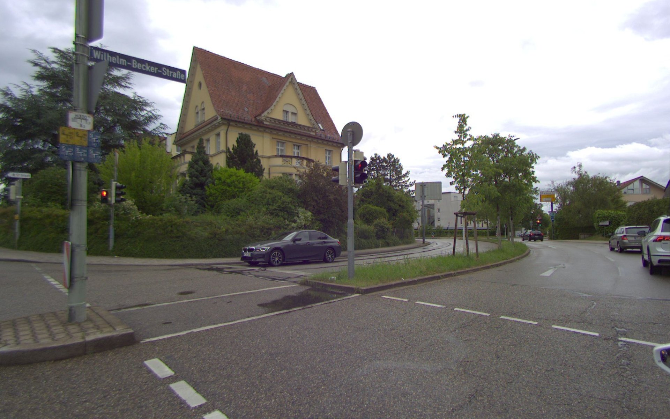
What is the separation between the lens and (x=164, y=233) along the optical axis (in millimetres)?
15257

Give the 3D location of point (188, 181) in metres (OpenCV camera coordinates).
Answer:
(-10.07, -1.98, 23.16)

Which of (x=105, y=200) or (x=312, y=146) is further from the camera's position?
(x=312, y=146)

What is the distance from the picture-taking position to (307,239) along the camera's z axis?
14416mm

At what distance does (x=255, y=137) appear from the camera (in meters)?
31.1

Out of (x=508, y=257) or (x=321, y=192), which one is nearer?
(x=508, y=257)

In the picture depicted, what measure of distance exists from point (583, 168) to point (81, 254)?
5891 centimetres

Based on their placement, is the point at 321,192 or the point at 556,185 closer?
the point at 321,192

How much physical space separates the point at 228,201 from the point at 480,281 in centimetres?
1697

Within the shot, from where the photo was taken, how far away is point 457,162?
40.9 feet

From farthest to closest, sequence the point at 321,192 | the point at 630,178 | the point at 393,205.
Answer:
the point at 630,178 → the point at 393,205 → the point at 321,192

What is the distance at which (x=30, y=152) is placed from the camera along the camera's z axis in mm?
24552

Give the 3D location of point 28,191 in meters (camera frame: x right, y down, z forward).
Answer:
(-14.97, -0.96, 16.61)

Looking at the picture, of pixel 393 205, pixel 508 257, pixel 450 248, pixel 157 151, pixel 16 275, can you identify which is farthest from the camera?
pixel 393 205

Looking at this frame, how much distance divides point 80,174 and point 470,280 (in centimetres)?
772

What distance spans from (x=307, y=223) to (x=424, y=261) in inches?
481

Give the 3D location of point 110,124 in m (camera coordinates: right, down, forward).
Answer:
(-18.85, -6.96, 28.49)

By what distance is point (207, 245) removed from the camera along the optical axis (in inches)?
634

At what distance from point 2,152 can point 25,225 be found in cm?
1301

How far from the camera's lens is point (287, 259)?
14.5 meters

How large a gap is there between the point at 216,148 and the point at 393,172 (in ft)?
155

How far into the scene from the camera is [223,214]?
808 inches

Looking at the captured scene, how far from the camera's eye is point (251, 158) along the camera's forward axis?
86.4ft
